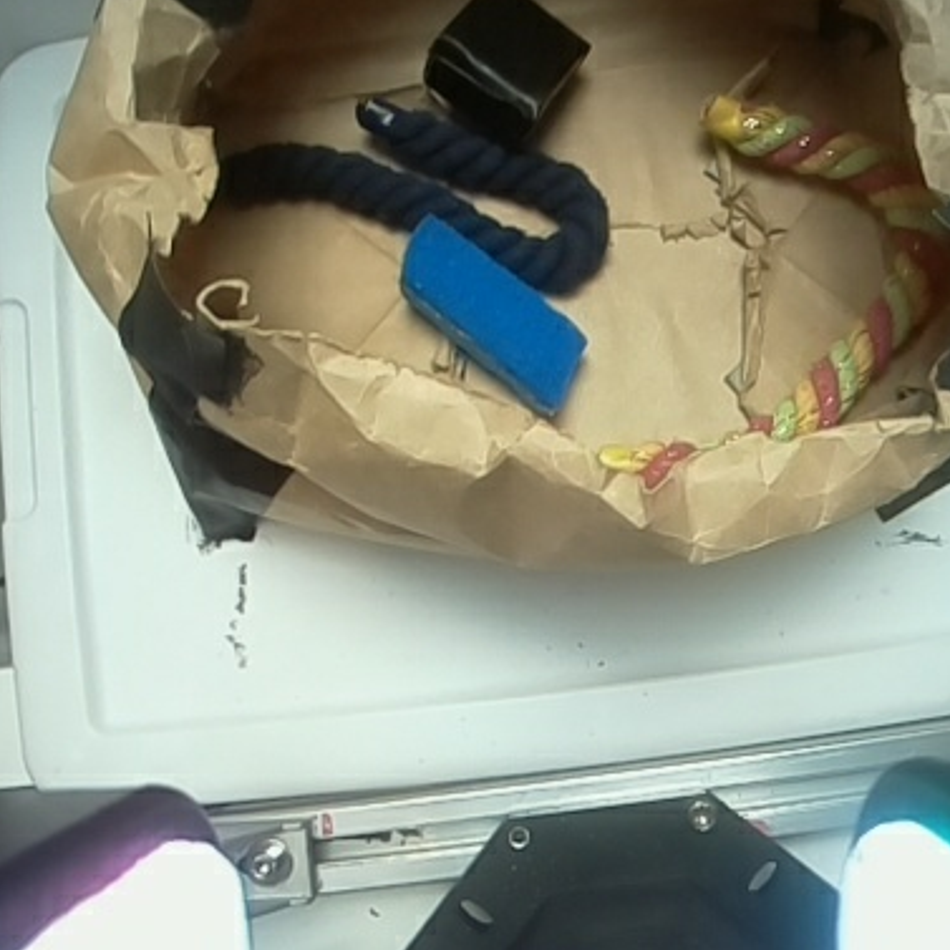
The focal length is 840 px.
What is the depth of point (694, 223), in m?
0.295
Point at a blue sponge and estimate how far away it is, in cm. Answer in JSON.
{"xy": [482, 306], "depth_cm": 27.7}
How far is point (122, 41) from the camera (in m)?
0.204
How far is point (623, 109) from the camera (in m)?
0.297
